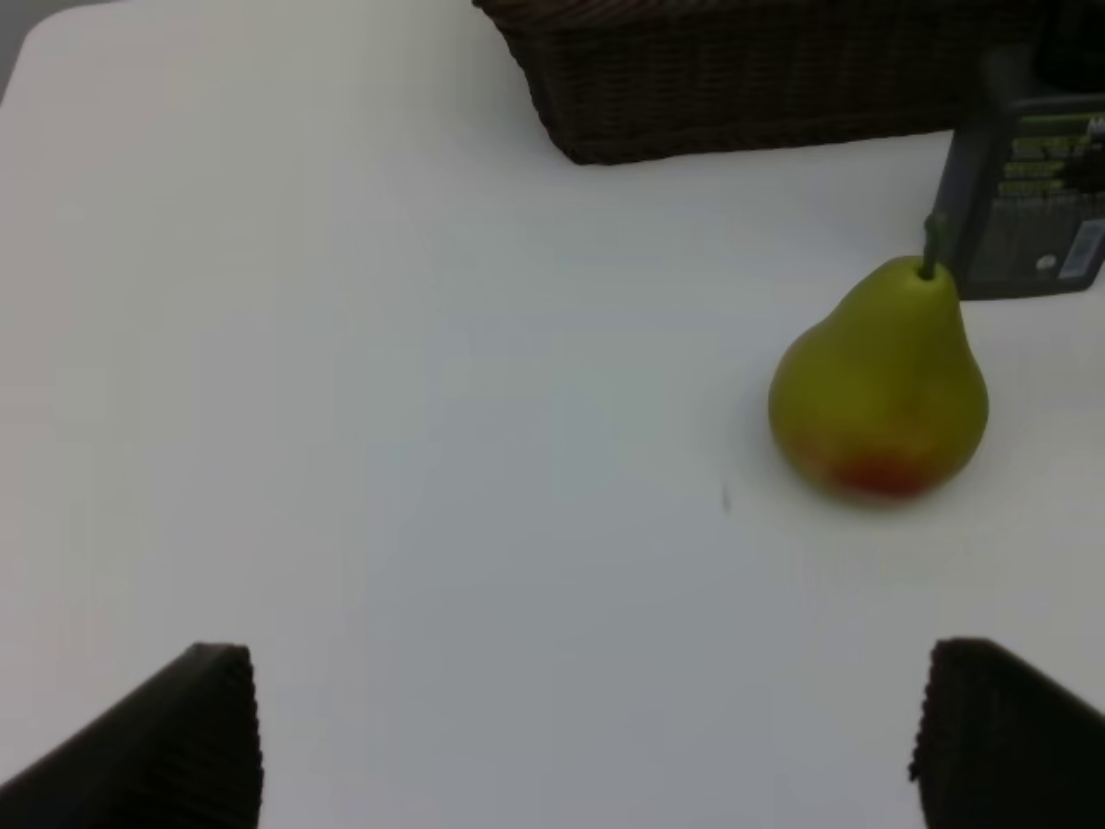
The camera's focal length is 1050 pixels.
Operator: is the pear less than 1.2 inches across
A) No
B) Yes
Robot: A) No
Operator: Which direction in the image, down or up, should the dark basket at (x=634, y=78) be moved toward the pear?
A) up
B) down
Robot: B) down
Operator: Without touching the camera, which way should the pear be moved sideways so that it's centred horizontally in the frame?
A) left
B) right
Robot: A) left
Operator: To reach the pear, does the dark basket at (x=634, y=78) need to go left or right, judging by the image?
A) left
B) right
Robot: B) right
